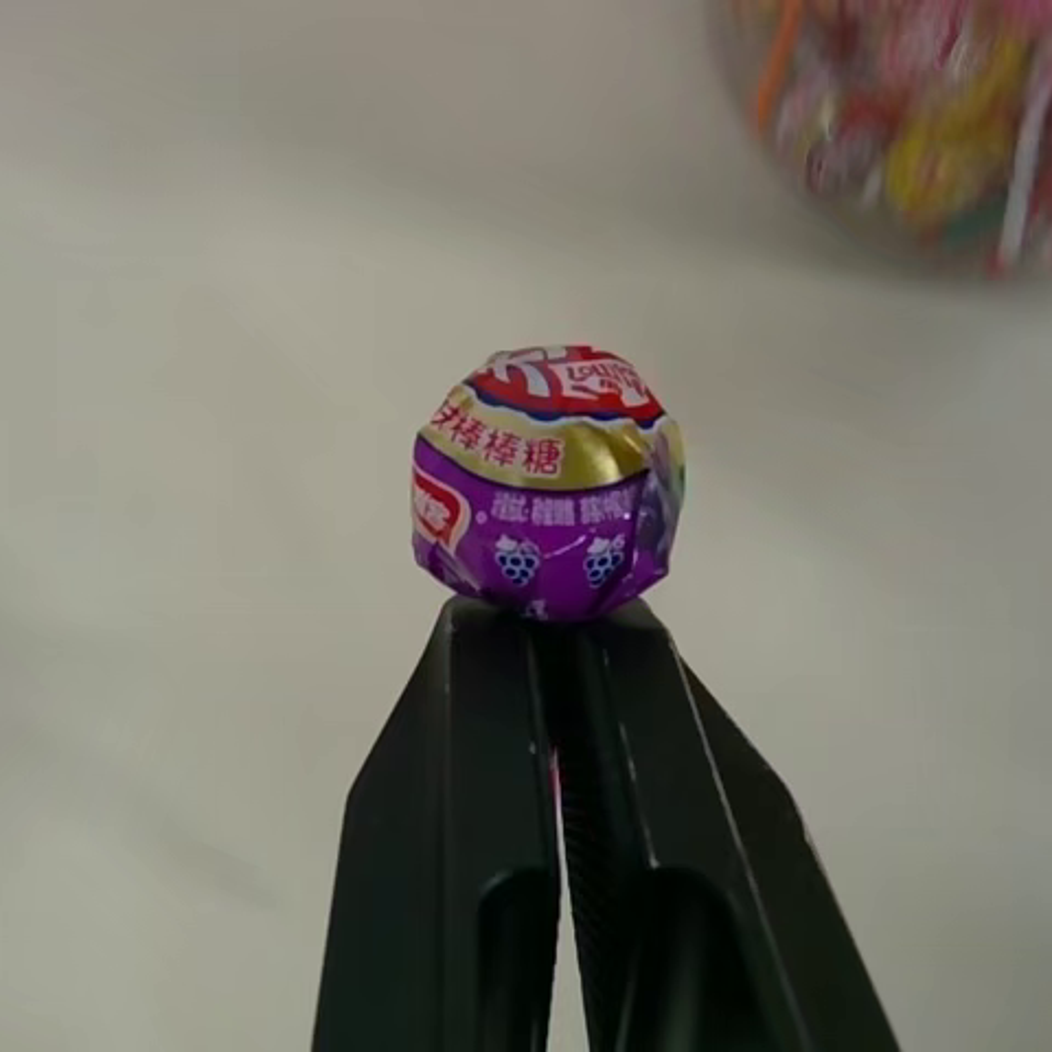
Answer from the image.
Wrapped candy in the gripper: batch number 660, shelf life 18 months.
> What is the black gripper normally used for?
It is normally used for grasping and holding objects.
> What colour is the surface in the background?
The surface is off-white.
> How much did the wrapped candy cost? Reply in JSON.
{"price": null, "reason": "The price can't be told from the photo."}
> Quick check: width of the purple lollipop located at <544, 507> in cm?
2.7 cm
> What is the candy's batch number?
The candy's batch number is 660.
